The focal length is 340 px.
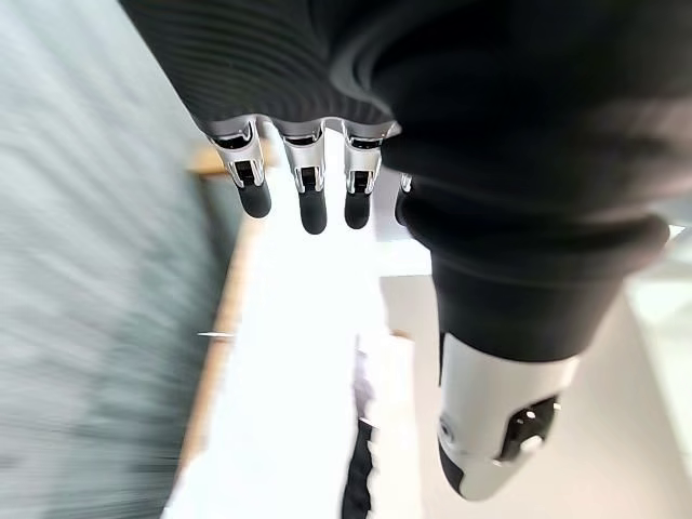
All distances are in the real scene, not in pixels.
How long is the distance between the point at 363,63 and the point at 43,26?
33.97 inches

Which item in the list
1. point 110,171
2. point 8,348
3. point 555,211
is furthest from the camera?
point 110,171

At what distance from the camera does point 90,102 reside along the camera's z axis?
0.682 meters

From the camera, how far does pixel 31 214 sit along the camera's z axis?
0.577 metres

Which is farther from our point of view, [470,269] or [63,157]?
[63,157]

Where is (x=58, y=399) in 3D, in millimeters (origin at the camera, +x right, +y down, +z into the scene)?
(-539, 221, 619)

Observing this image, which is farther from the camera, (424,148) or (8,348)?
(8,348)

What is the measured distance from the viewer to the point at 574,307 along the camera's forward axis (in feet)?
0.257

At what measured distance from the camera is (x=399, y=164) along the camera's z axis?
0.074 metres

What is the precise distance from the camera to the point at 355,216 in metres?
0.182

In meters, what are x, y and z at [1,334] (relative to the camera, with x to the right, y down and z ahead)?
(-0.554, 0.088, 0.529)

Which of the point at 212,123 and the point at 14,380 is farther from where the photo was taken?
the point at 14,380

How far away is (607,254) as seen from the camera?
0.222 ft

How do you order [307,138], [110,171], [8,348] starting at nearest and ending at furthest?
[307,138] < [8,348] < [110,171]

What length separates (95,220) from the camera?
0.696 m

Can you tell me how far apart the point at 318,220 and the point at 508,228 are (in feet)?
0.416

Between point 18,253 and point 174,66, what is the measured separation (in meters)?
0.695

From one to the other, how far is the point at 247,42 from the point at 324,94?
0.064 feet

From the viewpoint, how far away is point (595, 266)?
0.228 ft

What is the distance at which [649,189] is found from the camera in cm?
5.9

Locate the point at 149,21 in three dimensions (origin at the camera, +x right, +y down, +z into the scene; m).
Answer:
(-0.044, -0.056, 0.073)

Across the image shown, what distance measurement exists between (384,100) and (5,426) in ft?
2.552
